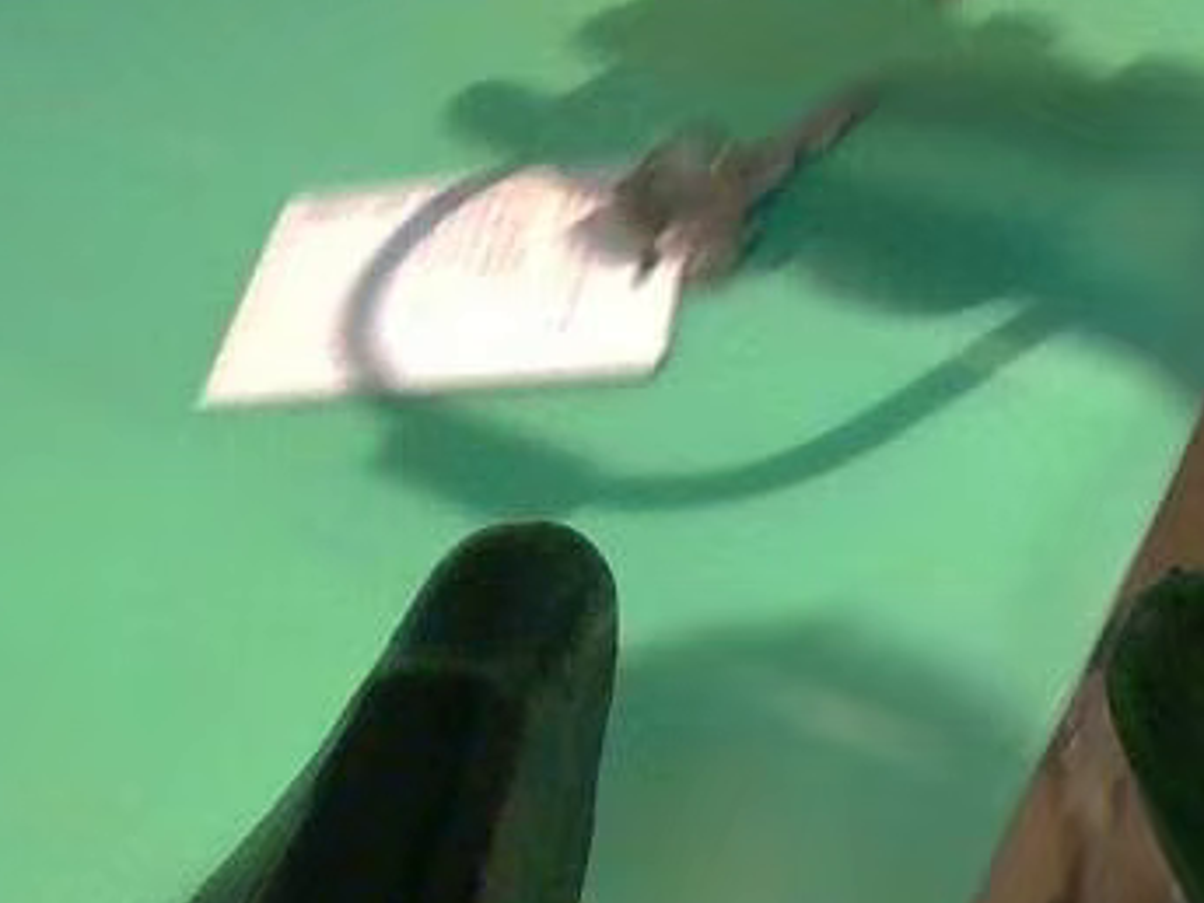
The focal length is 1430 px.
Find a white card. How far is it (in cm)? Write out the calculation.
Location: (411, 288)
Edges: (246, 296), (676, 267)
Apparent size = √((676 - 246)² + (296 - 267)²) = 431 px
Actual size ≈ 7.5 cm
Depth = focal length × actual size / apparent size = 1430 × 7.5 / 431 = 24.9 cm
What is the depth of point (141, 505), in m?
0.220
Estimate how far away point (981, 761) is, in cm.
17.8
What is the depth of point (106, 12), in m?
0.305
